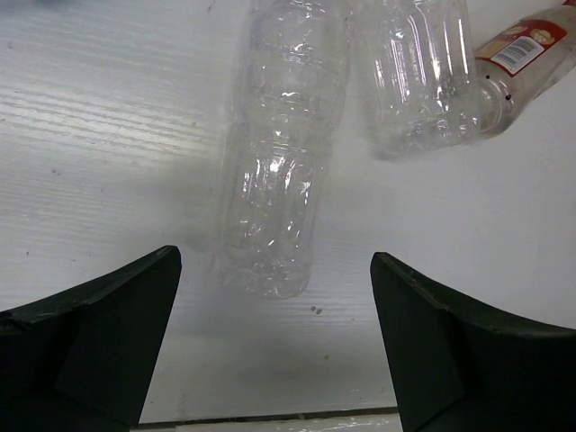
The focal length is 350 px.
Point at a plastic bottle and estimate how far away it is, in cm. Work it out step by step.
Location: (294, 63)
Endpoints: (229, 134), (330, 153)
Apparent span = sqrt((330 - 229)^2 + (153 - 134)^2) = 103 px
Actual span ≈ 7.0 cm
Distance = focal length * actual span / apparent span = 350 * 7.0 / 103 = 23.8 cm
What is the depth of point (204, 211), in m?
0.226
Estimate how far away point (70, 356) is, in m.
0.079
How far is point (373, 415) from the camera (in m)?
0.287
